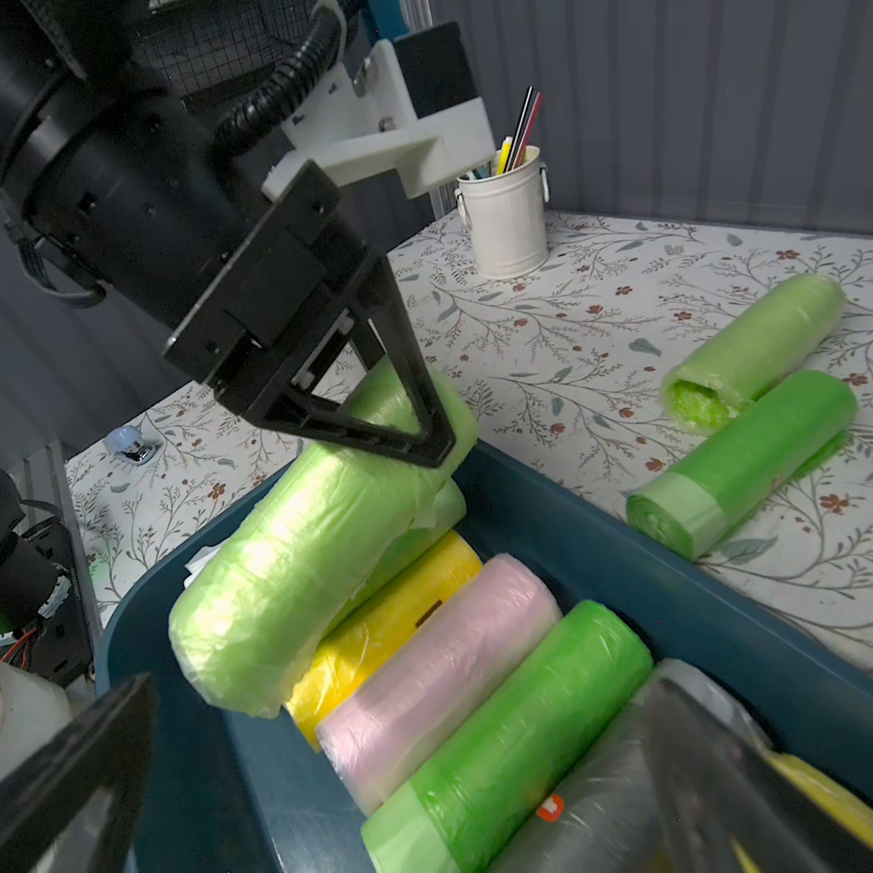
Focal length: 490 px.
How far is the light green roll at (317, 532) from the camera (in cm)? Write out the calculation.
True span ≈ 4.7 cm
Edge pixels: (267, 495), (370, 572)
Span in the image = sqrt((370 - 267)^2 + (572 - 495)^2) = 129 px
Depth = focal length * true span / span in the image = 490 * 4.7 / 129 = 17.9 cm
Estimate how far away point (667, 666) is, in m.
0.217
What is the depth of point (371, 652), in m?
0.258
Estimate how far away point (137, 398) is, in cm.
71.8
